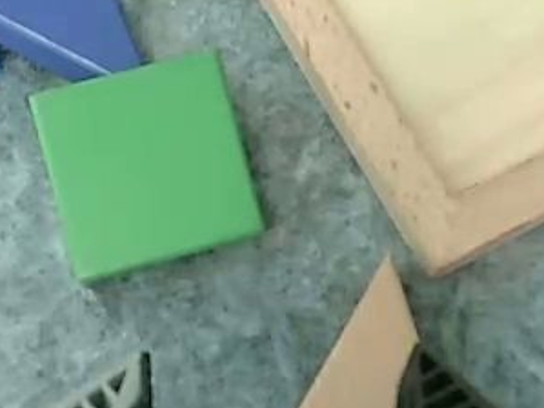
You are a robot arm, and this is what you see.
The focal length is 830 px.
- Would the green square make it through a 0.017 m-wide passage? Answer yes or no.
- No
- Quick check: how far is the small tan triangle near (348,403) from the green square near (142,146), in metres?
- 0.052 m
